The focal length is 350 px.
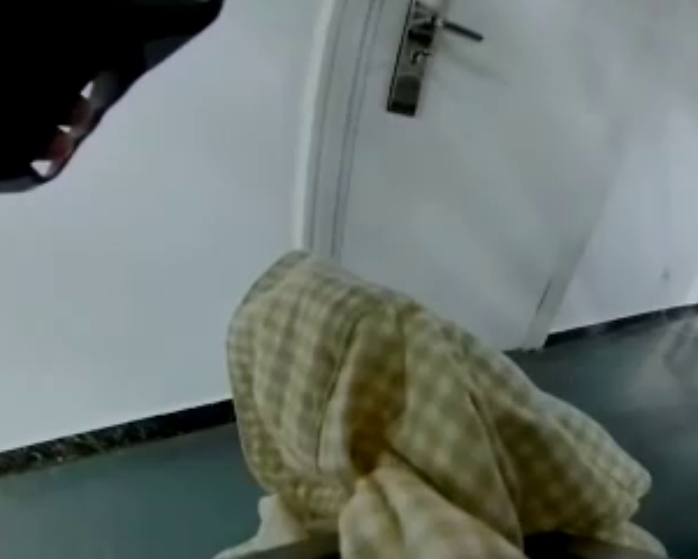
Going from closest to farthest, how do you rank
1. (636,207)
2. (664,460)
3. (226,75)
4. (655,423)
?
(226,75), (664,460), (655,423), (636,207)

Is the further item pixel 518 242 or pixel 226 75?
pixel 518 242

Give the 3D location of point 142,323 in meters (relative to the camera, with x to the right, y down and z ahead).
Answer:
(-0.473, 0.082, 0.792)

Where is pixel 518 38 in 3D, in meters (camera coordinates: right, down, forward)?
(0.380, -0.645, 0.772)

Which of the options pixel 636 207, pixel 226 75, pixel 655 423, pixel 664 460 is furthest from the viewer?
pixel 636 207

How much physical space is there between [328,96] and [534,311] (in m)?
1.104

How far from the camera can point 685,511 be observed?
60.2 cm

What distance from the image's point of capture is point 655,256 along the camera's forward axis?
1.515 meters

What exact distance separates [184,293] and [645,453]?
1.535 m

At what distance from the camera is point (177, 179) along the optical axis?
71.2cm

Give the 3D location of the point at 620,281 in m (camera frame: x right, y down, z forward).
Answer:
(1.397, -0.050, 1.481)

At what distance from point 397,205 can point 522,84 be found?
0.479 metres

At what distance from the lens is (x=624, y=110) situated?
0.974 m

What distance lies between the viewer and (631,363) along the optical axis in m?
1.381

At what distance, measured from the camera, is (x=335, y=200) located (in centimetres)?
83.7

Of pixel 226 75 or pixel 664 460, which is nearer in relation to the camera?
pixel 226 75

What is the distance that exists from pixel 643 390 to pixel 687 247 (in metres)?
1.262

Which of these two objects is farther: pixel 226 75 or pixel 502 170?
pixel 502 170

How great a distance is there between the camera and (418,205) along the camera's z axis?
2.991 feet

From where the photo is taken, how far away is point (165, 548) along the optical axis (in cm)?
62.1

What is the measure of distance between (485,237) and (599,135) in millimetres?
569

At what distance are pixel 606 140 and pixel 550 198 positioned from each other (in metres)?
0.323

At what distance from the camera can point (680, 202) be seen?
1376mm
